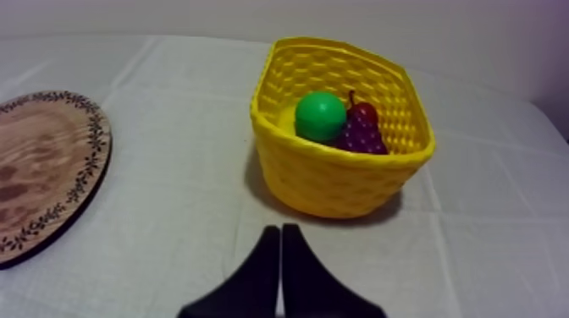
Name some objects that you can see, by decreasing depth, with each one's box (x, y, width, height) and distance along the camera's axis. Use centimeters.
red cherry: [347, 90, 31, 34], 41.6 cm
green ball: [296, 91, 50, 51], 36.5 cm
white tablecloth: [0, 36, 569, 282], 35.6 cm
round wooden board: [0, 91, 111, 178], 33.5 cm
yellow woven basket: [251, 37, 184, 181], 28.1 cm

